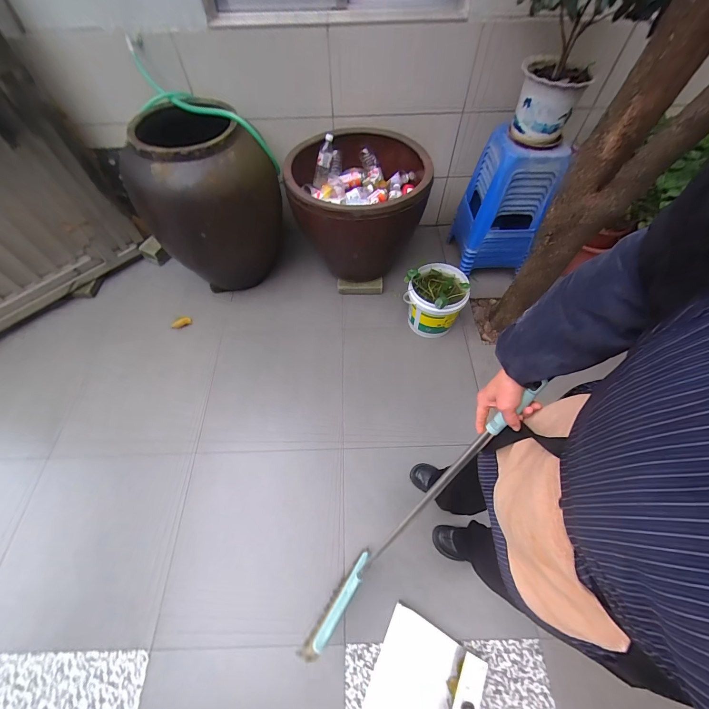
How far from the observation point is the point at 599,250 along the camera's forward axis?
1395mm

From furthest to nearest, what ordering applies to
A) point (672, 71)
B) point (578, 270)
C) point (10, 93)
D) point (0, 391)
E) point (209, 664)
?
1. point (0, 391)
2. point (10, 93)
3. point (209, 664)
4. point (672, 71)
5. point (578, 270)

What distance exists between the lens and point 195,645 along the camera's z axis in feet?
3.251

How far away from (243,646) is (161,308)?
58.01 inches

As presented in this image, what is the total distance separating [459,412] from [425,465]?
0.282m

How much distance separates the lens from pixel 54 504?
3.819 feet

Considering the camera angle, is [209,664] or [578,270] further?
[209,664]

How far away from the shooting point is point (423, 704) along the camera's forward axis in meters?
0.913

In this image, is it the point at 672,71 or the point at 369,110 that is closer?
the point at 672,71

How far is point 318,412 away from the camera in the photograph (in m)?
1.366

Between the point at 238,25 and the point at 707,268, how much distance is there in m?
1.832

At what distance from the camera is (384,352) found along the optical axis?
154.7 cm

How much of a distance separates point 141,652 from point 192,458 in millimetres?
574

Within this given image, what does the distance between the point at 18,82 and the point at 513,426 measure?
1.994m

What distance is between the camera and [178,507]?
3.949ft

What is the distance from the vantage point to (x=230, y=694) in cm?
93.5

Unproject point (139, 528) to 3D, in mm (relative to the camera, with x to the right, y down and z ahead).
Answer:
(-774, 625, 1158)

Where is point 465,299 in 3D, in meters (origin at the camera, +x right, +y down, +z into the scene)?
(0.463, -0.229, 1.342)

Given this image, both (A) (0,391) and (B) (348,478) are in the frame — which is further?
(A) (0,391)

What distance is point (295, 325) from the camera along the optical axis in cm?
158.2

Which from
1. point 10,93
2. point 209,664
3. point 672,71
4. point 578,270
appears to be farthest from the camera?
point 10,93

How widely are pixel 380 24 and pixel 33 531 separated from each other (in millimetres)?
2343

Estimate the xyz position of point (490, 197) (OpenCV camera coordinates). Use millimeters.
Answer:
(575, -666, 1365)
